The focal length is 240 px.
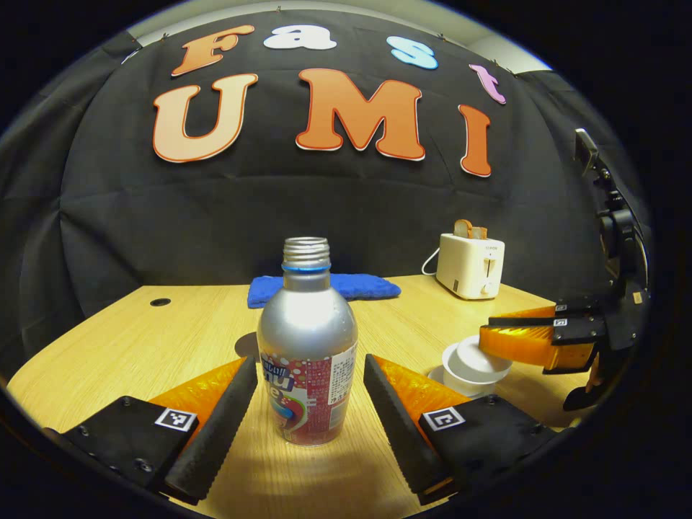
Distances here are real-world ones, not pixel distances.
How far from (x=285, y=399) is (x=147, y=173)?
0.591 m

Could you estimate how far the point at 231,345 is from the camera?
0.882ft

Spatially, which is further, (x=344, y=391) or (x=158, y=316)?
(x=158, y=316)

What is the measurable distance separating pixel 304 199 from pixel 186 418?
1.707ft

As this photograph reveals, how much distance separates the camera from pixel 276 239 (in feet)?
1.729

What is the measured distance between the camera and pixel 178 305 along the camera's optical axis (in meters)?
0.374

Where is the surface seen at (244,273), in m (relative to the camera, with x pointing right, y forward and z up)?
(-0.250, 0.530, -0.040)

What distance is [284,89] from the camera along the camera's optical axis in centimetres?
39.9

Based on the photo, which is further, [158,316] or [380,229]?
[380,229]

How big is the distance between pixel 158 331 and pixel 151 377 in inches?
5.21

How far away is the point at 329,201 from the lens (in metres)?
0.539

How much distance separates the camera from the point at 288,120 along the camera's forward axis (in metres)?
0.436

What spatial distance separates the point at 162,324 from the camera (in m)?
0.287

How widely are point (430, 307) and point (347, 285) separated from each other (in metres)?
0.181

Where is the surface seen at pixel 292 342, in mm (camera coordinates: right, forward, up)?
(-25, 104, -46)

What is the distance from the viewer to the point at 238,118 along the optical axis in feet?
1.289

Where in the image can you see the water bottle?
(307, 347)
